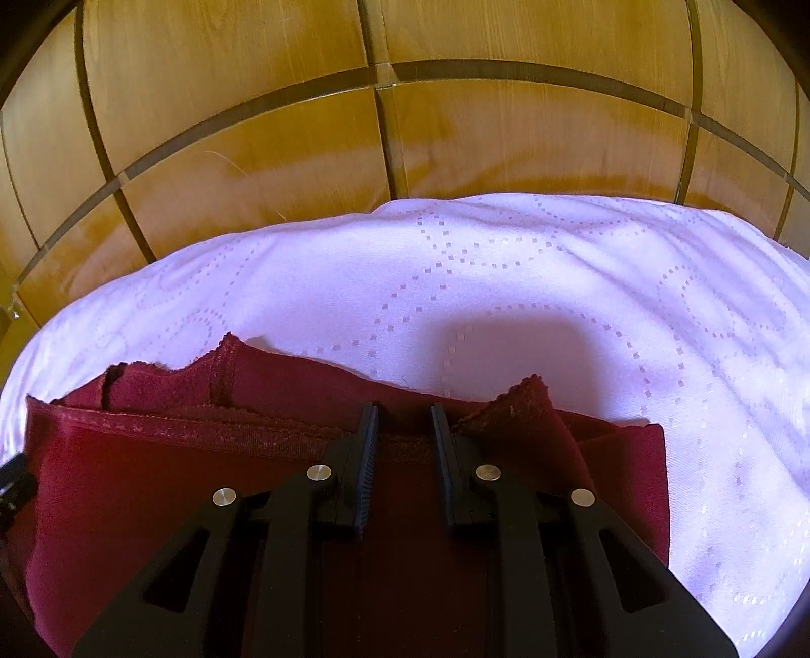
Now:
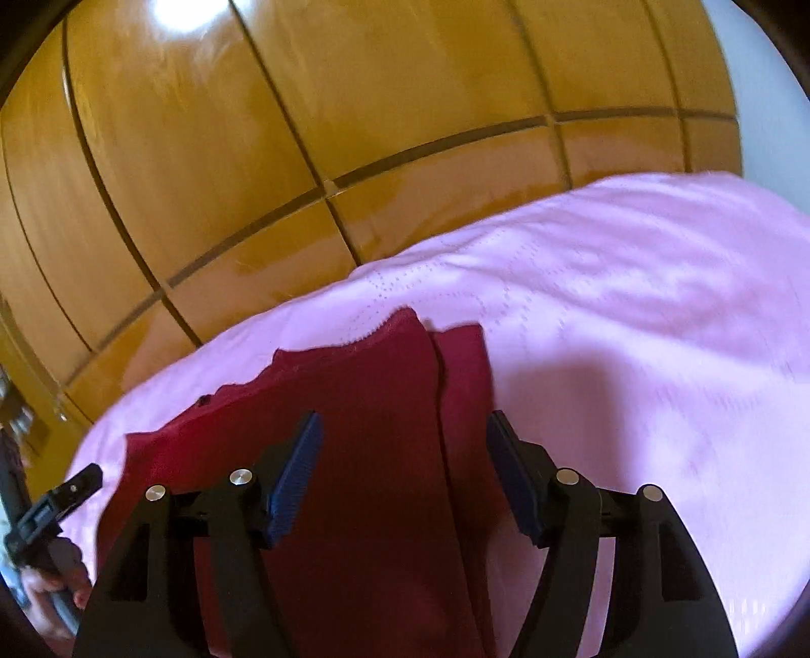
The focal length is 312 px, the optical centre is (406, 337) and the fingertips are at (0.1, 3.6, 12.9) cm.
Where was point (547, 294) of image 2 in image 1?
[716, 374]
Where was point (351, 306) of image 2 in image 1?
[383, 268]
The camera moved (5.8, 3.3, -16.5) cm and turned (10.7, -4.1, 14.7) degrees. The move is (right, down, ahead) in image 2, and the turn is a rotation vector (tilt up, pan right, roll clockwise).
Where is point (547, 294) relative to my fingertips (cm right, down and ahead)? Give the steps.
In image 1: (716, 374)
Lens distortion: too large to triangulate
Depth by eye ≈ 24.8 cm
Right of the camera ≈ 12.1 cm
Down from the camera ≈ -3.7 cm
Offset = (right, down, depth) − fingertips = (12.1, -3.7, 24.8) − (0.1, 3.6, 12.9) = (12.0, -7.3, 11.9) cm
Between the fingers? no
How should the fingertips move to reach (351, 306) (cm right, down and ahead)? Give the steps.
In image 1: (383, 268)
Lens distortion: small
With the camera's turn undone = (383, 268) rotated by (-10.7, 4.1, -14.7) degrees = (396, 332)
Parallax in x = 396 − 351 = 45 px
Pixels from centre = 396 − 406 = -10 px
Depth = (focal length × move right − pixels from centre × move ahead) ÷ parallax = (312 × 5.8 − (-10) × (-16.5)) ÷ 45 = (1809.6 − 165) ÷ 45 = 1644.6 ÷ 45 = 36.5 cm
Right of the camera = (x − centre x) × depth ÷ focal length = (351 − 406) × 36.5 ÷ 312 = -6.4 cm
Down from the camera = (y − centre y) × depth ÷ focal length = (306 − 337) × 36.5 ÷ 312 = -3.6 cm
Offset = (right, down, depth) − fingertips = (-6.4, -3.6, 36.5) − (0.1, 3.6, 12.9) = (-6.5, -7.2, 23.6) cm
Between the fingers? no
